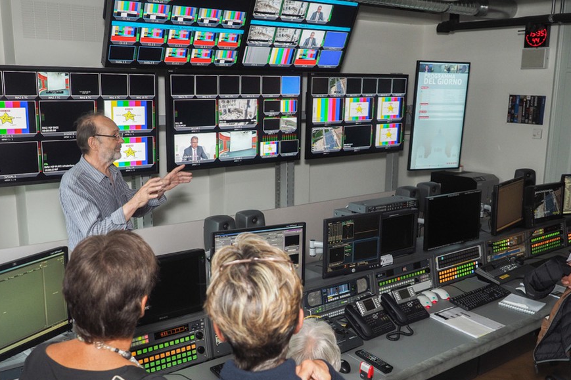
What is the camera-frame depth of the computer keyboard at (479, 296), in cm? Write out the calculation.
Opposite edges: (456, 306), (504, 288)
Physical size parallel to the image plane: about 28.4 cm
Size in the image = sqrt((504 - 456)^2 + (306 - 288)^2) = 51 px
Focal length: about 570 px
Depth = focal length * physical size / size in the image = 570 * 28.4 / 51 = 317.4 cm
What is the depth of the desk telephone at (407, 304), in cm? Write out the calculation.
Opposite edges: (380, 295), (428, 316)
Physical size parallel to the image plane: about 26.4 cm
Size in the image = sqrt((428 - 380)^2 + (316 - 295)^2) = 52 px
Depth = focal length * physical size / size in the image = 570 * 26.4 / 52 = 289.4 cm
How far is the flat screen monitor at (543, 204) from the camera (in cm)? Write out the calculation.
Opposite edges: (543, 184), (543, 223)
Physical size parallel to the image plane: about 27.3 cm
Size in the image = 223 - 184 = 39 px
Depth = focal length * physical size / size in the image = 570 * 27.3 / 39 = 399.0 cm
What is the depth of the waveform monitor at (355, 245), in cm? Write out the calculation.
Opposite edges: (351, 215), (351, 273)
Physical size parallel to the image plane: about 29.5 cm
Size in the image = 273 - 215 = 58 px
Depth = focal length * physical size / size in the image = 570 * 29.5 / 58 = 289.9 cm
